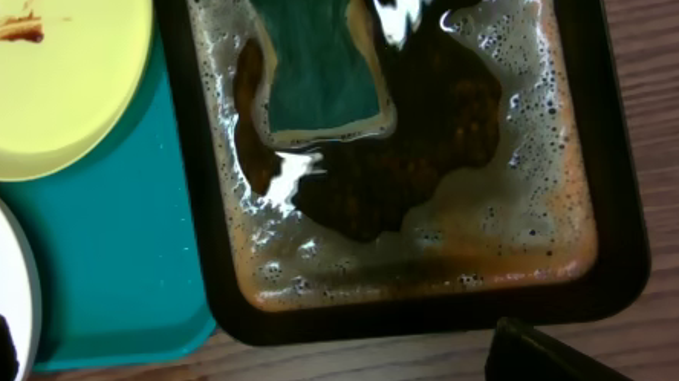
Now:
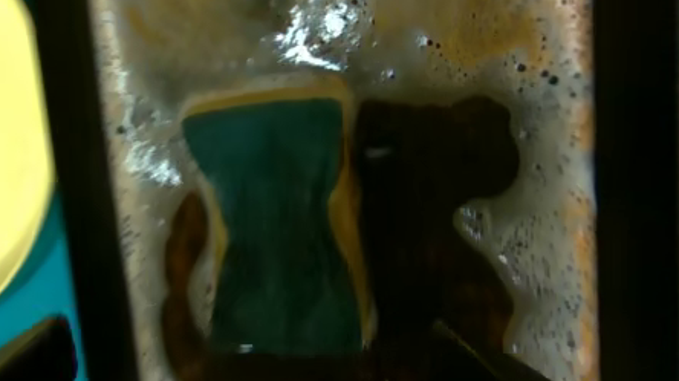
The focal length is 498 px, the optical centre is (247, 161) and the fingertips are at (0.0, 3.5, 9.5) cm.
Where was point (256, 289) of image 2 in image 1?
[298, 80]
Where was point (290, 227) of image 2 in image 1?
[319, 34]
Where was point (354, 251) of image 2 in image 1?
[370, 55]
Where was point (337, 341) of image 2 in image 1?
[361, 113]
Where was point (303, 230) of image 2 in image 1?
[329, 35]
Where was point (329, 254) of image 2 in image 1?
[349, 51]
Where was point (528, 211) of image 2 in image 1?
[502, 12]
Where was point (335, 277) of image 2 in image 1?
[355, 66]
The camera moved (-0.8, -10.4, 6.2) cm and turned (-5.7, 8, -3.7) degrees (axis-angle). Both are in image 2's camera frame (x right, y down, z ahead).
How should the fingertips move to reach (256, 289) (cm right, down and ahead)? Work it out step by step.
In image 1: (298, 80)
Lens distortion: small
With the camera's turn undone = (298, 80) rotated by (5.7, -8, 3.7) degrees = (235, 30)
Parallax in y = 30 − 289 = -259 px
Pixels from centre = 30 − 161 = -131 px
Depth = (focal length × move down − pixels from centre × move ahead) / parallax = (498 × (-10.4) − (-131) × 6.2) / (-259) = (-5179.2 − (-812.2)) / (-259) = -4367 / (-259) = 16.9 cm
Right of the camera = (x − centre x) × depth / focal length = (256 − 247) × 16.9 / 498 = 0.3 cm
Down from the camera = (y − centre y) × depth / focal length = (289 − 161) × 16.9 / 498 = 4.3 cm
From the fingertips = (right, down, depth) − fingertips = (0.3, 4.3, 16.9) − (0.0, 3.5, 9.5) = (0.3, 0.8, 7.4) cm
If I closed now, would that point be between the fingertips? no
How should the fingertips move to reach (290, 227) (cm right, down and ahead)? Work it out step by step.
In image 1: (319, 34)
Lens distortion: small
With the camera's turn undone = (319, 34) rotated by (5.7, -8, 3.7) degrees = (260, -16)
Parallax in y = -16 − 227 = -243 px
Pixels from centre = -16 − 161 = -177 px
Depth = (focal length × move down − pixels from centre × move ahead) / parallax = (498 × (-10.4) − (-177) × 6.2) / (-243) = (-5179.2 − (-1097.4)) / (-243) = -4081.8 / (-243) = 16.8 cm
Right of the camera = (x − centre x) × depth / focal length = (290 − 247) × 16.8 / 498 = 1.5 cm
Down from the camera = (y − centre y) × depth / focal length = (227 − 161) × 16.8 / 498 = 2.2 cm
From the fingertips = (right, down, depth) − fingertips = (1.5, 2.2, 16.8) − (0.0, 3.5, 9.5) = (1.5, -1.3, 7.3) cm
If I closed now, would that point be between the fingertips? no
